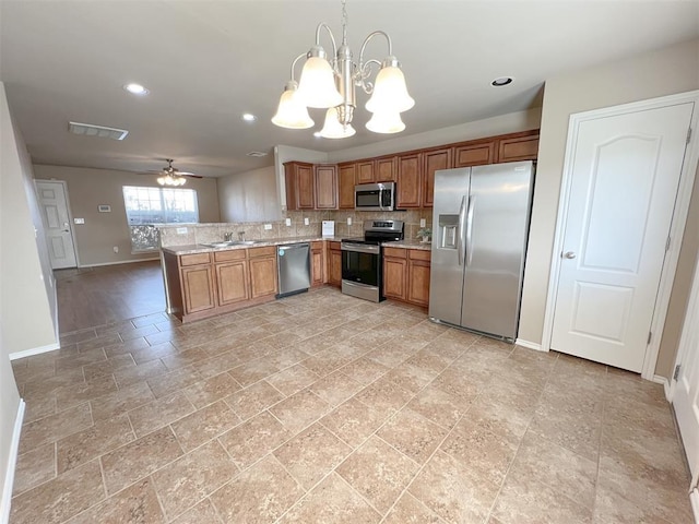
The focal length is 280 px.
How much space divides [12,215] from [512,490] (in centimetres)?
430

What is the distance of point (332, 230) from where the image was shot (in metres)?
5.46

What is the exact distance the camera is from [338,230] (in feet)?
18.2

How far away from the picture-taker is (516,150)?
10.3 ft

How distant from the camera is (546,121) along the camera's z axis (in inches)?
98.3

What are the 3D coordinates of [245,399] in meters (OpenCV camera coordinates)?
(-0.76, 1.00, 2.08)

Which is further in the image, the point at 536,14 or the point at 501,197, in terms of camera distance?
the point at 501,197

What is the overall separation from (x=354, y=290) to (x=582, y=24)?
3.59 metres

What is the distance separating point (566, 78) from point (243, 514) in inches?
146

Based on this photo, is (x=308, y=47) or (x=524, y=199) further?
(x=524, y=199)

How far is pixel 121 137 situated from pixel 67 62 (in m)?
2.28

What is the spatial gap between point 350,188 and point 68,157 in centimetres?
568

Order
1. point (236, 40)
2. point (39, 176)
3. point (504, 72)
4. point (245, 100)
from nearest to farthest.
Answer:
point (236, 40) → point (504, 72) → point (245, 100) → point (39, 176)

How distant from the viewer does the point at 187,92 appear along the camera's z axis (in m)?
2.67

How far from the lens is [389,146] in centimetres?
463

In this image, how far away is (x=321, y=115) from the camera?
333 centimetres

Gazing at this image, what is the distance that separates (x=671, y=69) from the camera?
6.56 feet

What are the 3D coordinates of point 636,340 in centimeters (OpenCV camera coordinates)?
(233, 63, 230)

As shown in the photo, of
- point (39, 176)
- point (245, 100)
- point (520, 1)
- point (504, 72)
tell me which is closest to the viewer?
point (520, 1)

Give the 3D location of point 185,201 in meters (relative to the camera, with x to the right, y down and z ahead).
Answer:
(-5.05, -1.86, 8.70)

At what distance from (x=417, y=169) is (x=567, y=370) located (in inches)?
111

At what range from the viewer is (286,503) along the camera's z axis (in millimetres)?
1329

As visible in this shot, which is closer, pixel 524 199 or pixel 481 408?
pixel 481 408
